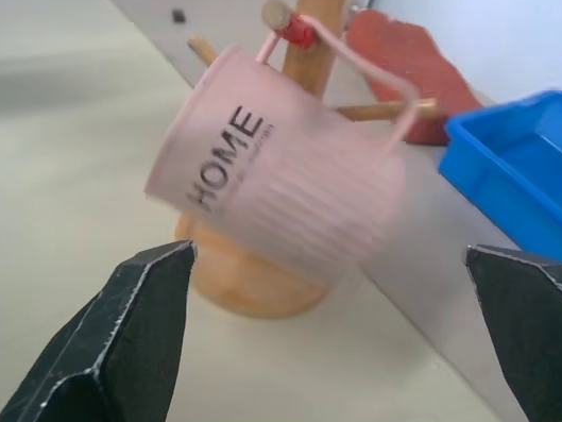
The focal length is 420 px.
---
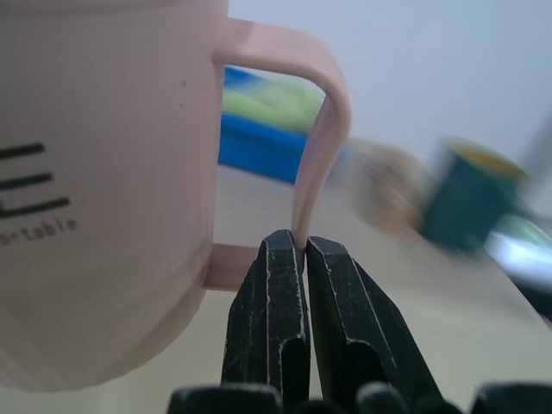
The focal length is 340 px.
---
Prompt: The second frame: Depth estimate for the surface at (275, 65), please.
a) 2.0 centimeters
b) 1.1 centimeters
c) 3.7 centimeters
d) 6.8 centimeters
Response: d

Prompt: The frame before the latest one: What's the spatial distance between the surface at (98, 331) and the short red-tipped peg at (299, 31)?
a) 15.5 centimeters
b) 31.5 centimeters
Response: a

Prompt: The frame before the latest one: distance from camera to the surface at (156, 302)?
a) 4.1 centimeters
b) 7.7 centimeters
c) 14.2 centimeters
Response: b

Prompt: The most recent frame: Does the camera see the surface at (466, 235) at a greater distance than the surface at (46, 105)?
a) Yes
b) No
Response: a

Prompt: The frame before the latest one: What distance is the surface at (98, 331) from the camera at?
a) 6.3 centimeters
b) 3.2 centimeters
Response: a

